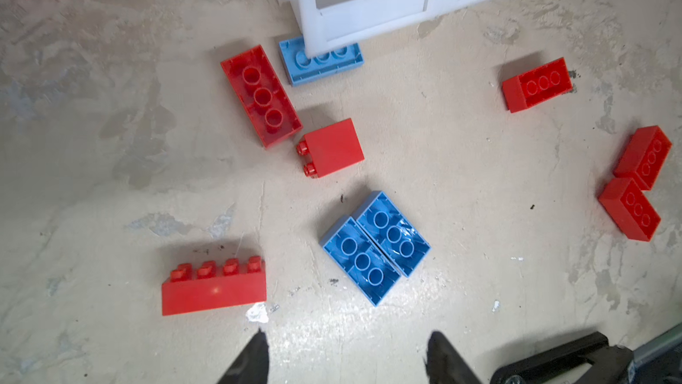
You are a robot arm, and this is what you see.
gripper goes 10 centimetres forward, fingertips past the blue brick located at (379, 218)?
no
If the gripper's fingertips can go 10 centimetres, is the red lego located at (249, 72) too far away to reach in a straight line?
yes
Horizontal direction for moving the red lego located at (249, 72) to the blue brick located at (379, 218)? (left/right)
right
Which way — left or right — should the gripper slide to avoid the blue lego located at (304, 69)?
right
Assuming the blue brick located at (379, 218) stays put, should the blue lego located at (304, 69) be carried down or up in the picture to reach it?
down
